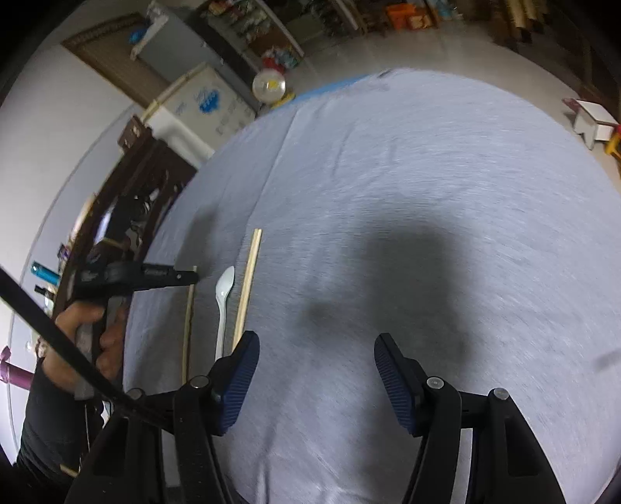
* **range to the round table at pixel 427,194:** 19 cm
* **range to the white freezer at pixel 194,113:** 124 cm
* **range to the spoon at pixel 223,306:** 26 cm
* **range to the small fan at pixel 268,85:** 170 cm
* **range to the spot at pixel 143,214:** 55 cm
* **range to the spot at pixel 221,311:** 26 cm
